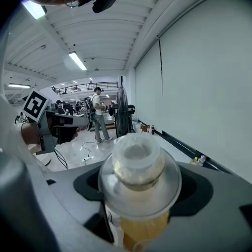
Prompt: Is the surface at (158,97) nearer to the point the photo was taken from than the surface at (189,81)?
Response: No

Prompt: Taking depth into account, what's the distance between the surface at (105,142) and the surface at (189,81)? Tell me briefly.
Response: Around 2.55 metres, point to point.

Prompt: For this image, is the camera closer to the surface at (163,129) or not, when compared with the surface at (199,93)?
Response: No

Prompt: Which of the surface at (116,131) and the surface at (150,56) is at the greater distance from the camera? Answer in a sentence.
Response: The surface at (116,131) is the farther one.

